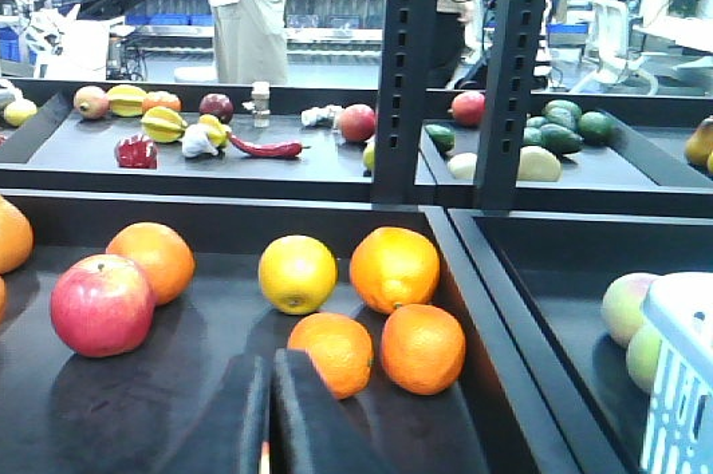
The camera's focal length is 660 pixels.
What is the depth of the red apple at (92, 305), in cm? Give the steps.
Real span ≈ 9.3 cm
Edge pixels: (50, 305), (154, 305)
Apparent span = 154 - 50 = 104 px
Distance from the camera = focal length * real span / apparent span = 660 * 9.3 / 104 = 59.0 cm
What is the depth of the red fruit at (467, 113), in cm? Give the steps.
Real span ≈ 7.7 cm
Edge pixels: (467, 91), (467, 126)
Apparent span = 126 - 91 = 35 px
Distance from the camera = focal length * real span / apparent span = 660 * 7.7 / 35 = 145.2 cm
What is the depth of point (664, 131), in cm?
150.7
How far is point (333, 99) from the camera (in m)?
1.585
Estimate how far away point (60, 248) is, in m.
0.871
